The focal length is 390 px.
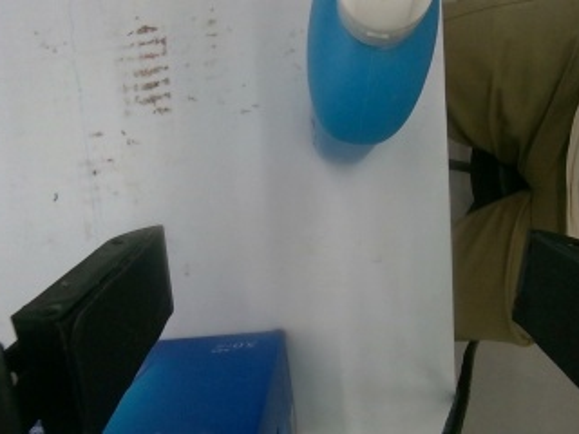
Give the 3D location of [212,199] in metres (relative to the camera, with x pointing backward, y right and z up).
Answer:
(-0.331, -0.064, 0.014)

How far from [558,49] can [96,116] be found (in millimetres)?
444

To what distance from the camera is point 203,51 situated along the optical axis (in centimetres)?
32.2

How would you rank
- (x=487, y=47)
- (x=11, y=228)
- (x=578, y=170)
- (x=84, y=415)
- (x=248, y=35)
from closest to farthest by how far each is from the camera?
(x=84, y=415)
(x=248, y=35)
(x=11, y=228)
(x=578, y=170)
(x=487, y=47)

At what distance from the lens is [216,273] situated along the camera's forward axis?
13.21 inches

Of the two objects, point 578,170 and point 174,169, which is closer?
point 174,169

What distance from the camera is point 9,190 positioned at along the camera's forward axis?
343 millimetres

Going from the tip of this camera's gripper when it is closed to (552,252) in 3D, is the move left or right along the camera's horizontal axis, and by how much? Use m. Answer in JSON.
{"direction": "right", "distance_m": 0.042}

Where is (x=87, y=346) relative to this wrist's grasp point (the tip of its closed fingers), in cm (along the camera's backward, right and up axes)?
(4.9, -4.6, -1.3)

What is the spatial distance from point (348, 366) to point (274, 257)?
11.3cm

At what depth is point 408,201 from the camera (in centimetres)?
32.0

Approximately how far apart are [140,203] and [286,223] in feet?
0.410

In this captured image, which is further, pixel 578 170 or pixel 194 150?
pixel 578 170

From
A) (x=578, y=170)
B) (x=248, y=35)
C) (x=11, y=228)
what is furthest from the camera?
(x=578, y=170)

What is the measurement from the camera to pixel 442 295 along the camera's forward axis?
12.78 inches

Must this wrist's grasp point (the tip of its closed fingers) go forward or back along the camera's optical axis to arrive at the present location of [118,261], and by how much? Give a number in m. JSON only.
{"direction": "back", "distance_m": 0.033}

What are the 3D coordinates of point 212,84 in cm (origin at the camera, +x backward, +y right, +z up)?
(-32.3, -6.3, 10.9)

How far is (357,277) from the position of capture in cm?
32.8

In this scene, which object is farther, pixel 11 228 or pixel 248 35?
pixel 11 228

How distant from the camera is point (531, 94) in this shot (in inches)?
15.90

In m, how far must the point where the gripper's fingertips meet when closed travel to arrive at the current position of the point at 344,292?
0.226

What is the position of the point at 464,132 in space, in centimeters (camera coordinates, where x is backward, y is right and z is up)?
(-46.9, 21.2, 10.2)

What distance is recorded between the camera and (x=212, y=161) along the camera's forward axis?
32.8 centimetres

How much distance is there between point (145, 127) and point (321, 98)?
214mm

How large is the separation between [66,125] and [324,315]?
0.270m

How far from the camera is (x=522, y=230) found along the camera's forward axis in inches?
17.01

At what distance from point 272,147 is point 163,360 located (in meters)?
0.186
